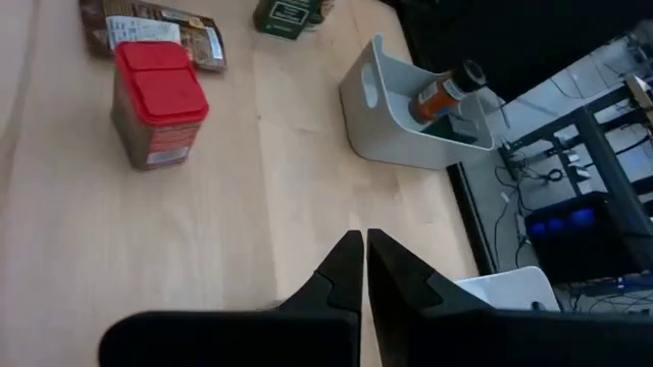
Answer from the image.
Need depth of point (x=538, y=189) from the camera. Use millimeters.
2564

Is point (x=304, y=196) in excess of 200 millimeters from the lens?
yes

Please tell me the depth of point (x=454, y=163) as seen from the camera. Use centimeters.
46.8

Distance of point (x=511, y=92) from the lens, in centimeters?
272.2

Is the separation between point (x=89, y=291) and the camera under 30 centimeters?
yes

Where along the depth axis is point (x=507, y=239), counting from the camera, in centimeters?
206.2

